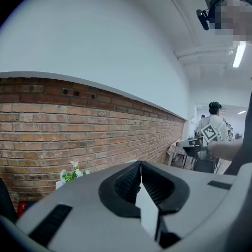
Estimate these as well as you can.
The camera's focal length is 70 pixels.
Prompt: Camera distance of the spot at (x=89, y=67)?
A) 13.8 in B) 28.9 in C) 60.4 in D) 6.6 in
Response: A)

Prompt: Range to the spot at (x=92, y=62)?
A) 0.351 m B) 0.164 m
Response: A)

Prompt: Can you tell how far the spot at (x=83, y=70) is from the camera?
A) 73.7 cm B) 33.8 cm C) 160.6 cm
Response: B)

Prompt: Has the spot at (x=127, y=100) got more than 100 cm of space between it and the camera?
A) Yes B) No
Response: B)

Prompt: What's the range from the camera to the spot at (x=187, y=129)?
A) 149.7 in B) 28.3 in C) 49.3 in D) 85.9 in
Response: D)

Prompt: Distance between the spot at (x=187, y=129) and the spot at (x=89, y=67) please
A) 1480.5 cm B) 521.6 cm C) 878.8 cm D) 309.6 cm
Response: D)

